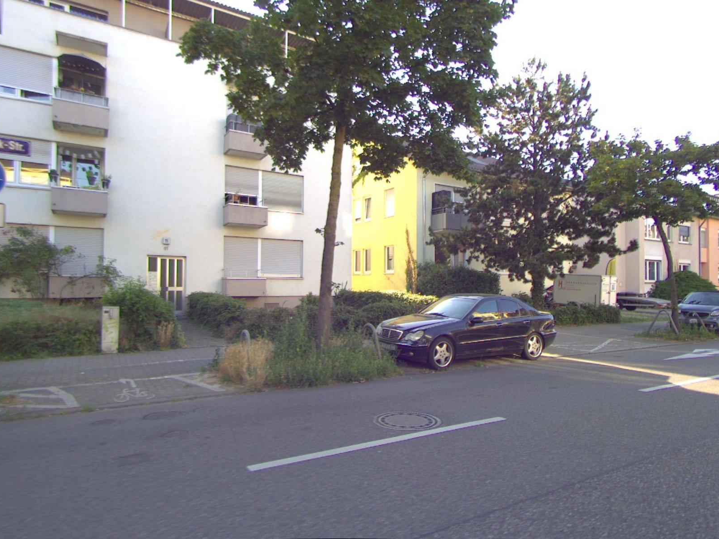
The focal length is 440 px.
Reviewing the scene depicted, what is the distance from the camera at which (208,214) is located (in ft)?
57.9

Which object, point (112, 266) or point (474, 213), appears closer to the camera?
point (112, 266)

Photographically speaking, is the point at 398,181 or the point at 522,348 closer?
the point at 522,348

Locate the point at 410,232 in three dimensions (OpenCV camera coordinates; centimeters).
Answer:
(273, -186, 2358)

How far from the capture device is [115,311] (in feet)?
30.9

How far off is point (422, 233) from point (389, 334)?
50.4 ft

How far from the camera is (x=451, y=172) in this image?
31.0 ft

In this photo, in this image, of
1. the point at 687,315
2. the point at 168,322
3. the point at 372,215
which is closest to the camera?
the point at 168,322

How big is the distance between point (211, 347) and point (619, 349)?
9964 mm

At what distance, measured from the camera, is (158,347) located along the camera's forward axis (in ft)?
31.2

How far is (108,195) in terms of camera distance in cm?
1570

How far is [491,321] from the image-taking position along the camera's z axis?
9450 millimetres

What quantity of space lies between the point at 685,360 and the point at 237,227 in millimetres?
15199

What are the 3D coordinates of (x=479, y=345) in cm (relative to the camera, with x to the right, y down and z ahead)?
(245, 150, 915)

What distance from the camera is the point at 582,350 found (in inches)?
441

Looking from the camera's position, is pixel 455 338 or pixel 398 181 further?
pixel 398 181

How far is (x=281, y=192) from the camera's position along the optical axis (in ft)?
63.8

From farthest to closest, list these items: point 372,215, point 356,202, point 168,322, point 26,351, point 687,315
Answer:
1. point 356,202
2. point 372,215
3. point 687,315
4. point 168,322
5. point 26,351

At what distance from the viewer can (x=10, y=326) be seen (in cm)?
848

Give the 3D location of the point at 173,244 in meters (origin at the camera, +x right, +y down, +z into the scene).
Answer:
(-7.20, -0.93, 16.89)

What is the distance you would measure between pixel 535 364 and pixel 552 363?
1.23 ft

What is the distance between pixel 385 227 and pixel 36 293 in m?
16.8

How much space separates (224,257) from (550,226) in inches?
538
